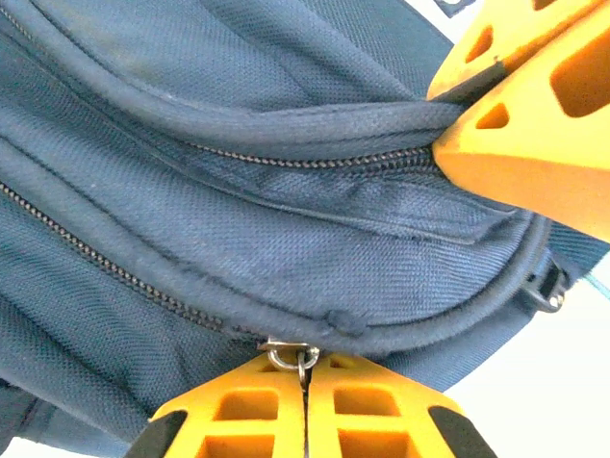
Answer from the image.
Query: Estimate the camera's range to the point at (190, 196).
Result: 0.077 m
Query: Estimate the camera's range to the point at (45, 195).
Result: 0.077 m
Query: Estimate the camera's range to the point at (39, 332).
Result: 0.086 m
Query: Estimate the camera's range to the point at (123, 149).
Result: 0.080 m
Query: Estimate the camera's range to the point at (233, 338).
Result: 0.083 m
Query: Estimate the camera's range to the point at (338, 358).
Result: 0.083 m
